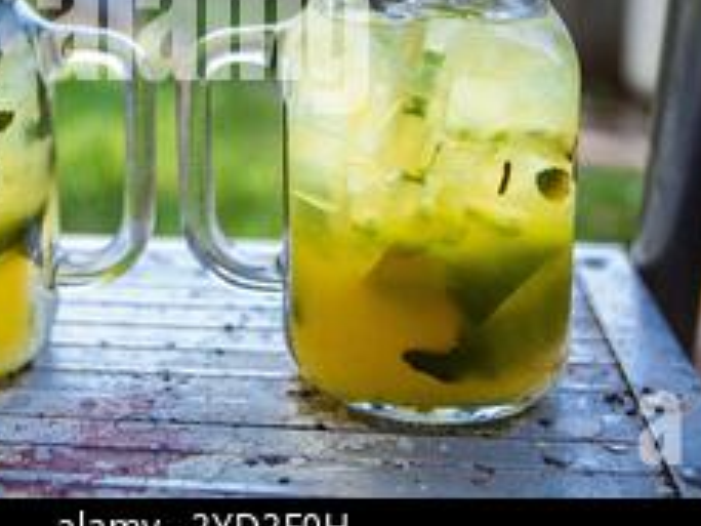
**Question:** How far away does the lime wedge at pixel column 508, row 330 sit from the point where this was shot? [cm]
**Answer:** About 42.1 centimeters

